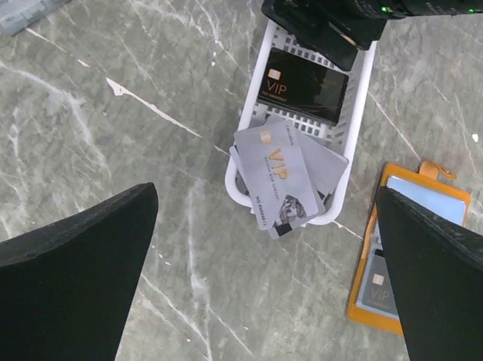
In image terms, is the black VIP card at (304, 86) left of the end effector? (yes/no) no
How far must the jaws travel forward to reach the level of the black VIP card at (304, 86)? approximately 20.9 centimeters
